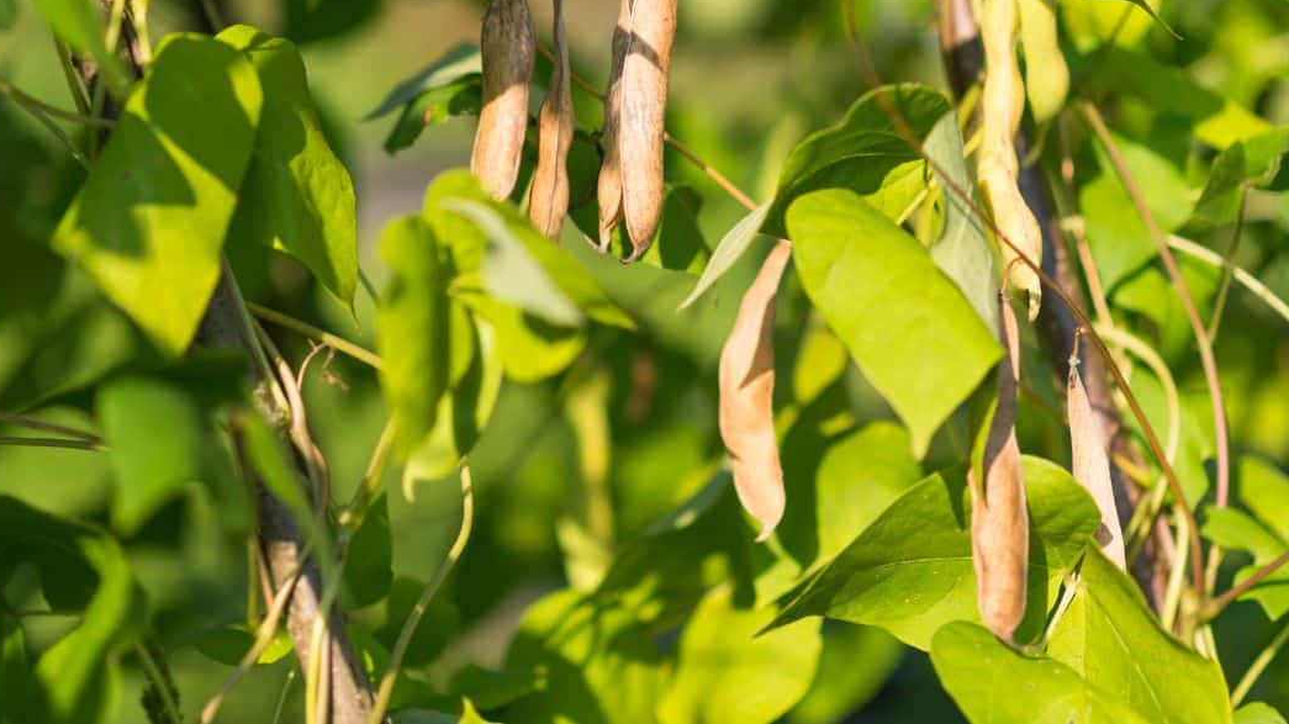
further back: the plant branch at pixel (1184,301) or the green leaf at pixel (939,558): The plant branch
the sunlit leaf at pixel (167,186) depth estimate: 53.8 centimetres
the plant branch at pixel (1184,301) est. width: 0.3 centimetres
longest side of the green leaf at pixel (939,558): 10.0 centimetres
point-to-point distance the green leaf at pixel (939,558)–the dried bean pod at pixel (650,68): 16.7 centimetres
